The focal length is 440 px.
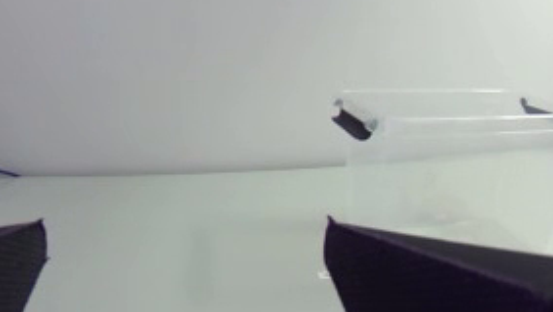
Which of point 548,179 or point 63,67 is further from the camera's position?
point 63,67

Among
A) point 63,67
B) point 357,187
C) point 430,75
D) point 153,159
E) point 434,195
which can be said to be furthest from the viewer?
point 430,75

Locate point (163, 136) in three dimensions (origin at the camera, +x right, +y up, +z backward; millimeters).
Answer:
(-201, 34, -778)

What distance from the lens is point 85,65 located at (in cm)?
71.3

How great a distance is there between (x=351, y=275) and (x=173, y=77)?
27.64 inches

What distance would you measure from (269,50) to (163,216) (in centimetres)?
35.2

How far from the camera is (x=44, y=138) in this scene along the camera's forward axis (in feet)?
2.41

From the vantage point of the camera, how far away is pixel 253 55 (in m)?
0.77

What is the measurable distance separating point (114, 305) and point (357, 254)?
1.201 feet

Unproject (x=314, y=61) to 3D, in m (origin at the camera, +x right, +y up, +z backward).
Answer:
(0.072, 0.169, -0.796)

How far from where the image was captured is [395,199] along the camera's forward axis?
40.7 cm

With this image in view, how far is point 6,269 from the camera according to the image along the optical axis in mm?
76

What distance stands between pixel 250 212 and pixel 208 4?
36.2 cm

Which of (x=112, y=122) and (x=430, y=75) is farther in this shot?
(x=430, y=75)

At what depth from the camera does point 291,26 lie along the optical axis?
2.521 ft

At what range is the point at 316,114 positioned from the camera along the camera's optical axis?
82.6 cm

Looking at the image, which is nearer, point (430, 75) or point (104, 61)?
point (104, 61)

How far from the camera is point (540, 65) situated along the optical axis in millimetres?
910

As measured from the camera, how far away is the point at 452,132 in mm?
374

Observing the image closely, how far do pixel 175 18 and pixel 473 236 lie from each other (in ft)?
1.89

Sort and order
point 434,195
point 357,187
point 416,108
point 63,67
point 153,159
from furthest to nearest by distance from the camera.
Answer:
1. point 153,159
2. point 63,67
3. point 416,108
4. point 357,187
5. point 434,195

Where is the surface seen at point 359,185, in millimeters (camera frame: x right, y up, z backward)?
(87, -31, -455)

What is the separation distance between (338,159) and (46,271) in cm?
57.9
